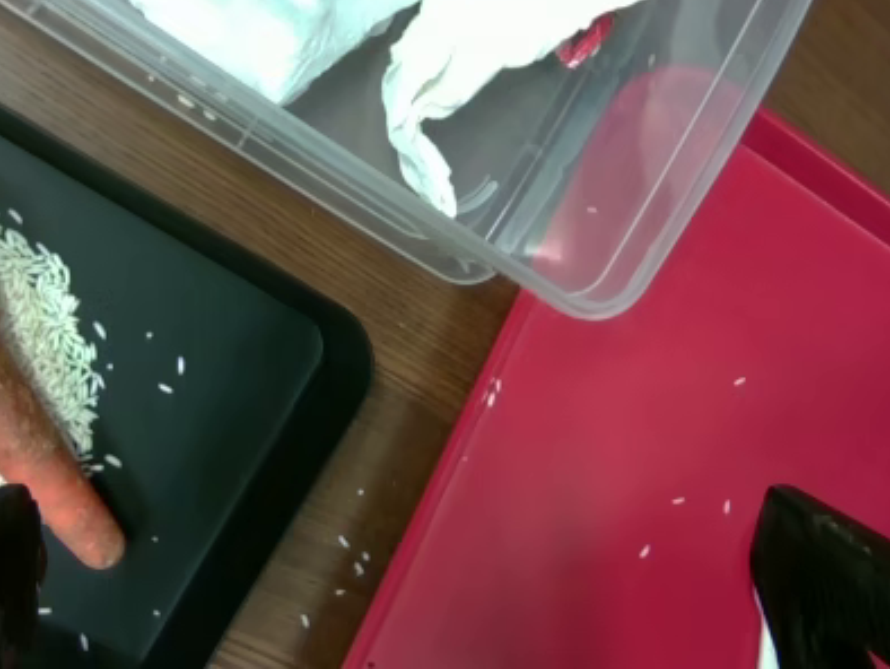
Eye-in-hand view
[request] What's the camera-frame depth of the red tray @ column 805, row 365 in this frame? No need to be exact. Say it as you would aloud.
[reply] three hundred seventy-two millimetres
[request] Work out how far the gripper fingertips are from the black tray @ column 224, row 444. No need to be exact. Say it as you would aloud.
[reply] two hundred eight millimetres
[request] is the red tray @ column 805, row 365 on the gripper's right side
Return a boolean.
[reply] true
